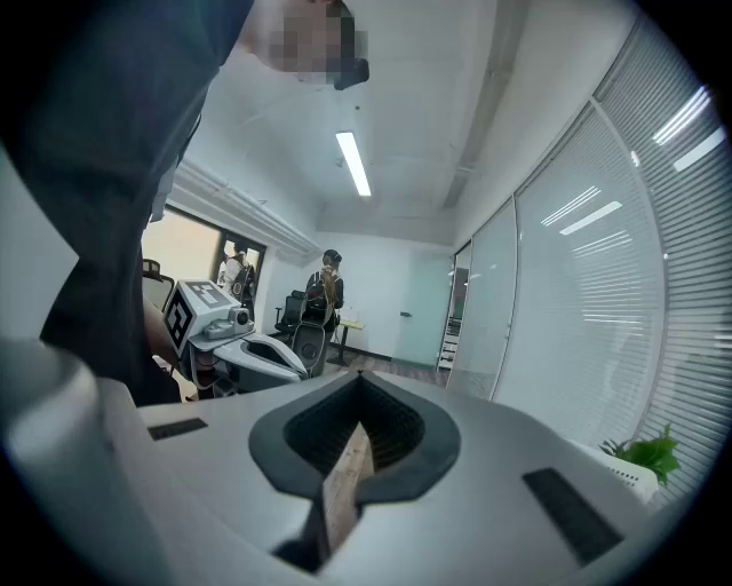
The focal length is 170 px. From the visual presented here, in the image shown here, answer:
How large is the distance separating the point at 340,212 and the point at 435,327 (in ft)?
11.09

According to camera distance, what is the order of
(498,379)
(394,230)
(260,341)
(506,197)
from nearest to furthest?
(260,341)
(498,379)
(506,197)
(394,230)

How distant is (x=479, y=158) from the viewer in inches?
80.12

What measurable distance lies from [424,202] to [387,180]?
40.63 inches

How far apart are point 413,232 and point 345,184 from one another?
1.78 meters

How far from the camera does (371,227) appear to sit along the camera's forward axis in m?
3.78

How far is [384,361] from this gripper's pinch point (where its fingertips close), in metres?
3.64

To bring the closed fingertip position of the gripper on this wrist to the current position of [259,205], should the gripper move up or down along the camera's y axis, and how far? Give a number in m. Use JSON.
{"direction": "up", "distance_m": 1.173}

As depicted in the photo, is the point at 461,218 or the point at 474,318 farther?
the point at 461,218

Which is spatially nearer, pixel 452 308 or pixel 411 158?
pixel 411 158

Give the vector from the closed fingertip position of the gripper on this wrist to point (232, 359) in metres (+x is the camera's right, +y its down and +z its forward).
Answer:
(-0.144, 0.030, 0.058)

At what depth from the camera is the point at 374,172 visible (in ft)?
9.51

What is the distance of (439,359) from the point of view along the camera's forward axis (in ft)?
10.23

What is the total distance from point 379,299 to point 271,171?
309.7cm

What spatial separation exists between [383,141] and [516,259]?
2.45m

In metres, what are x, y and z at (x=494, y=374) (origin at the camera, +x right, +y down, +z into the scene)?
(1.138, 0.744, 1.196)

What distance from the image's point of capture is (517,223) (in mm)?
1220

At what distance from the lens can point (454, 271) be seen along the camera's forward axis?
10.752 feet

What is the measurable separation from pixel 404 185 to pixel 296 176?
7.077 ft

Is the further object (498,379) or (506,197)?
(506,197)

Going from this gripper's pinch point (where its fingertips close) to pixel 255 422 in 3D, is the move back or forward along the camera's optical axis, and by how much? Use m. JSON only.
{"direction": "back", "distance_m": 0.053}

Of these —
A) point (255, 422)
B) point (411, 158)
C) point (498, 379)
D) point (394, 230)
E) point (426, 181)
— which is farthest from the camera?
point (394, 230)

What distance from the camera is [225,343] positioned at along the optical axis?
0.603 feet

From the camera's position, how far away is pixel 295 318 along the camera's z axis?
129.44 inches

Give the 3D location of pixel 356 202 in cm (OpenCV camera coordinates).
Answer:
(-16.1, -209.5, 391.9)

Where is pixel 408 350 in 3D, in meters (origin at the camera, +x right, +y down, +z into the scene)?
(0.931, 1.258, 3.339)

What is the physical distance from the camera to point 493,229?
5.524 feet
